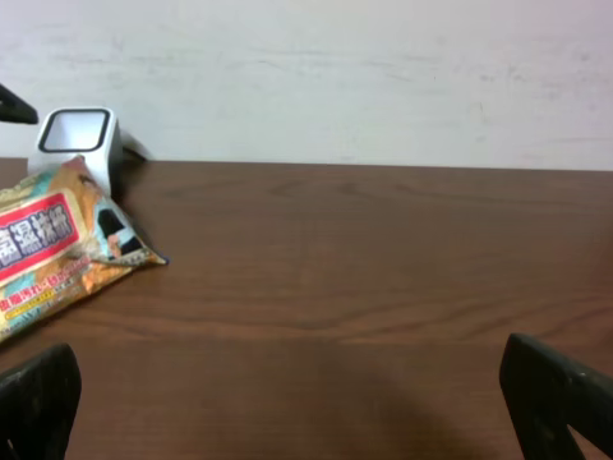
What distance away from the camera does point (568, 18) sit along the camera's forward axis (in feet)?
1.743

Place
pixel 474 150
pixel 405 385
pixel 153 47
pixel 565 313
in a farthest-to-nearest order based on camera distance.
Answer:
pixel 474 150, pixel 153 47, pixel 565 313, pixel 405 385

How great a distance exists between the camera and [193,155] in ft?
1.956

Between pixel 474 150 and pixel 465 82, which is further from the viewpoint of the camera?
pixel 474 150

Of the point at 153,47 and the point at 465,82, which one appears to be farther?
the point at 465,82

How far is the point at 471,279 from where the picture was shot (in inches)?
15.55

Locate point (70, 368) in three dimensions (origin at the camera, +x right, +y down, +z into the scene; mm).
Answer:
(-50, 30, 85)

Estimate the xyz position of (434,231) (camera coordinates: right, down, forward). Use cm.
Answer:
(14.0, 0.2, 46.3)

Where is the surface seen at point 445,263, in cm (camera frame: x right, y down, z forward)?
(13.4, 3.3, 41.3)

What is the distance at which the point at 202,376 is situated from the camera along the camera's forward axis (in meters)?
0.286

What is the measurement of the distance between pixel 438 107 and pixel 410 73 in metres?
0.064

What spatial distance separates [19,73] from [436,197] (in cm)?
57.0

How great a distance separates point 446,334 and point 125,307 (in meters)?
0.262

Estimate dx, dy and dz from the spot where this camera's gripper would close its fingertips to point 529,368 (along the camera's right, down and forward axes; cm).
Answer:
(5.1, -0.7, -0.9)

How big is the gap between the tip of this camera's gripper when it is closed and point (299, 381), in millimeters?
205

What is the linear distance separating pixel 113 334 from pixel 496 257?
364 mm

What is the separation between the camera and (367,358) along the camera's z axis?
308 mm

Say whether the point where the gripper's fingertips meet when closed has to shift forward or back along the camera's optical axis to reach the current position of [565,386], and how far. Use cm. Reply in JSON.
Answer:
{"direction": "back", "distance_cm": 1.9}

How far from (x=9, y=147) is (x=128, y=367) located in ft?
1.556

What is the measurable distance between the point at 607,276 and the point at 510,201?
15.3cm

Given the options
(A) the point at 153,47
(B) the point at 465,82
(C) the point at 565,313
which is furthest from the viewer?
(B) the point at 465,82

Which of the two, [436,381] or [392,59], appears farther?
[392,59]

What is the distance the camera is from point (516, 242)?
45.4 cm

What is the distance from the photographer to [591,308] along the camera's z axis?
14.52 inches

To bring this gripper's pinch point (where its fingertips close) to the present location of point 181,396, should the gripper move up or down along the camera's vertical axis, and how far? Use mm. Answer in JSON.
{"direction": "down", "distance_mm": 77}

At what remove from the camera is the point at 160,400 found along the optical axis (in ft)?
0.877

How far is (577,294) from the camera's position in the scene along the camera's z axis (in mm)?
383
